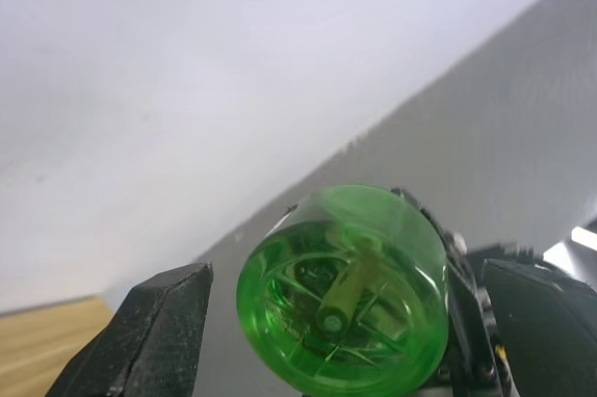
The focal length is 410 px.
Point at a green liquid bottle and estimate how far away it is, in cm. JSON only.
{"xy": [341, 291], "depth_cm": 8.8}
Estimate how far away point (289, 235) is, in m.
0.09
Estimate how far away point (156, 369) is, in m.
0.07
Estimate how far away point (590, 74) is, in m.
0.64
